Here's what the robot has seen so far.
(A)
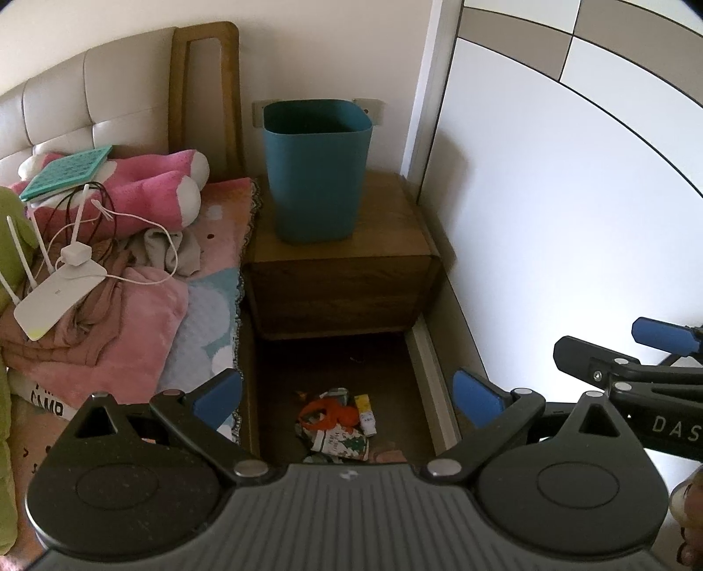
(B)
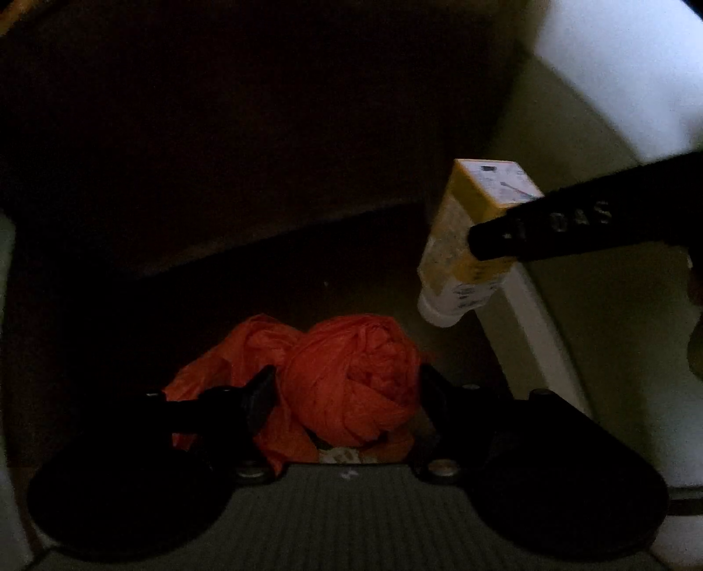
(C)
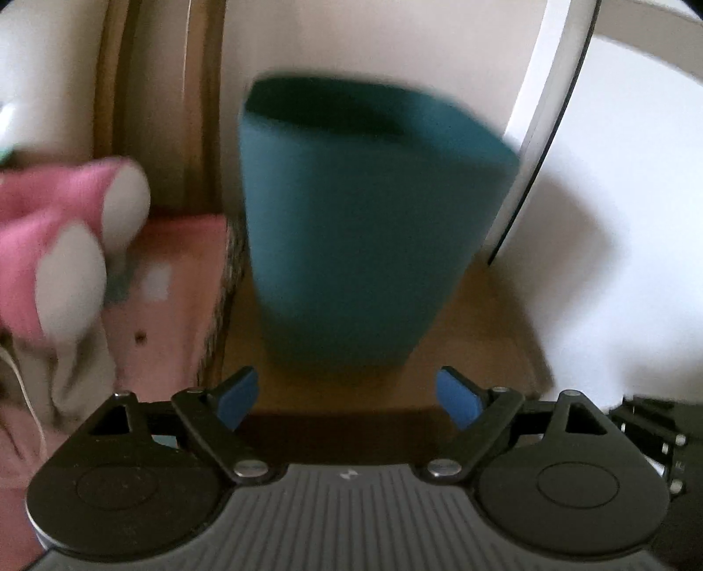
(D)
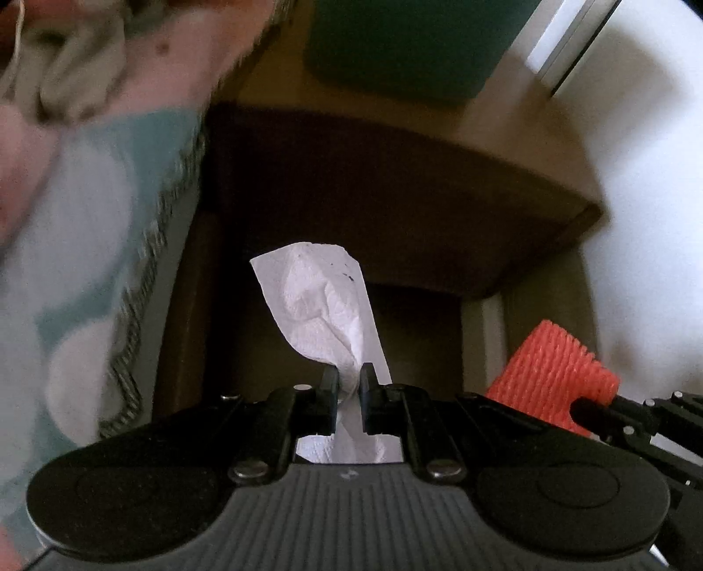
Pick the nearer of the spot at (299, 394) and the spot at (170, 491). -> The spot at (170, 491).
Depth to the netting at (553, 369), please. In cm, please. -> Its depth is about 24.4 cm.
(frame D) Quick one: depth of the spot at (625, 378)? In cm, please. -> Somewhere near 37.1 cm.
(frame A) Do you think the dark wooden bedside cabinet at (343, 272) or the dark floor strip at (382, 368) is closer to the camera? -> The dark wooden bedside cabinet is in front.
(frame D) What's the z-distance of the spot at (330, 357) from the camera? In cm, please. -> Roughly 13.8 cm from the viewpoint.
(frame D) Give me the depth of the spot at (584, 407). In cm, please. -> Its depth is about 21.6 cm.
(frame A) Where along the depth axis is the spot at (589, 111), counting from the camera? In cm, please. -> It's 32.8 cm away.
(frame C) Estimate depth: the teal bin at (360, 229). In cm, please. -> Roughly 22.4 cm from the viewpoint.
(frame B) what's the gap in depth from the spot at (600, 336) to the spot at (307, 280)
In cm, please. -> The spot at (307, 280) sits 13.6 cm further back.
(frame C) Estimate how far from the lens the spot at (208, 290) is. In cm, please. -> Maybe 42.3 cm.
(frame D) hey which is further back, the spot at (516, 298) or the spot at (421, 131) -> The more distant is the spot at (516, 298).
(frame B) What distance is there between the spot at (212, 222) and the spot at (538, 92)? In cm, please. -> About 42.3 cm apart.
